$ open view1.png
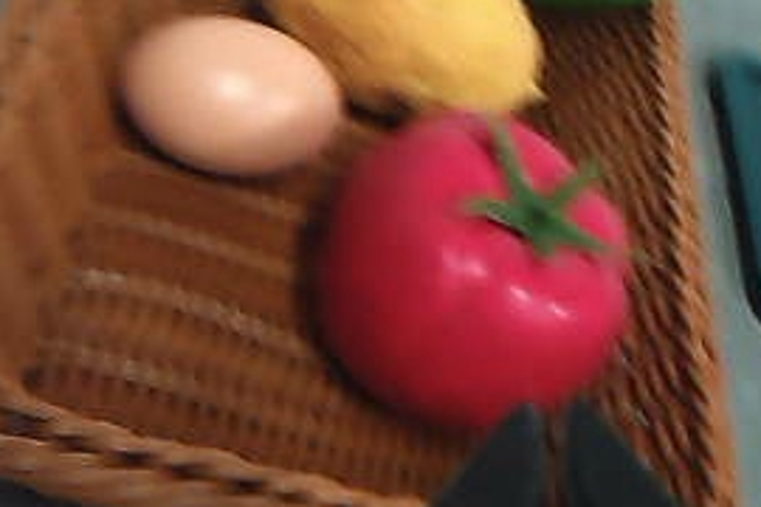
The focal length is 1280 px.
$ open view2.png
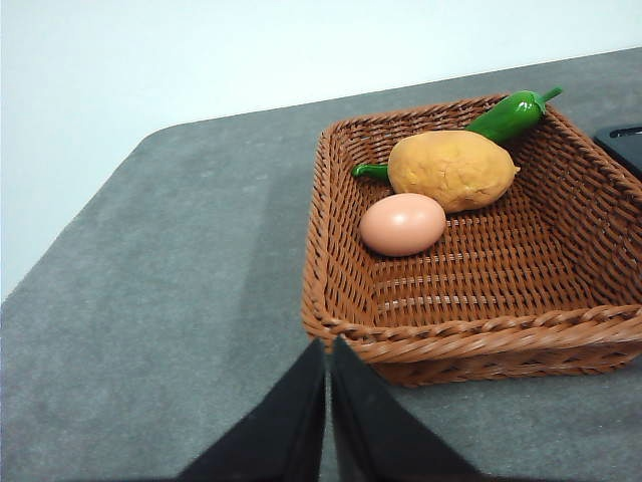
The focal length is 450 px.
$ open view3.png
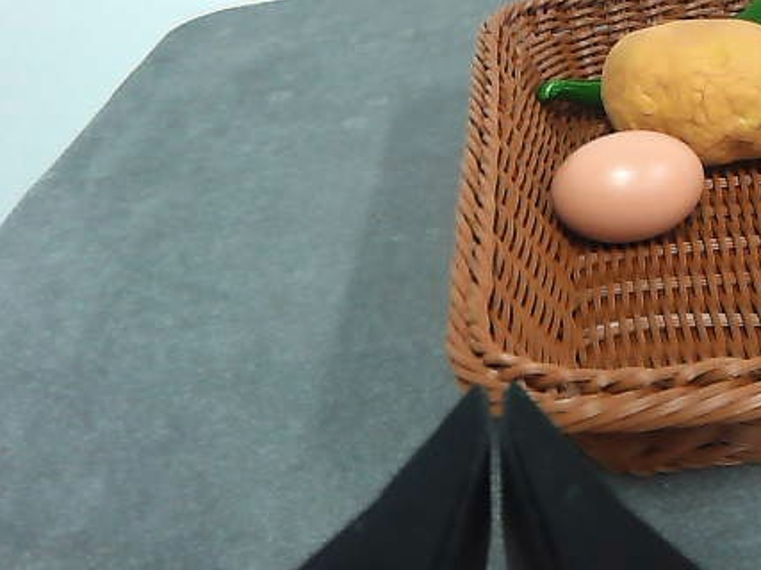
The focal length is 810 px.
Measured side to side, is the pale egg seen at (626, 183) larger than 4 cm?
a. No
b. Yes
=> b
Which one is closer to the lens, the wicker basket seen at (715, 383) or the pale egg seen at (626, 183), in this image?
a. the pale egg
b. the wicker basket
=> b
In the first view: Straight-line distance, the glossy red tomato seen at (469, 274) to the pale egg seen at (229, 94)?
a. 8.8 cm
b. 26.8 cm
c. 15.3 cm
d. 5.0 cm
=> a
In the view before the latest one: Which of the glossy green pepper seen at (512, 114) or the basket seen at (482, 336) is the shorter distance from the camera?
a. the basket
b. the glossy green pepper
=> a
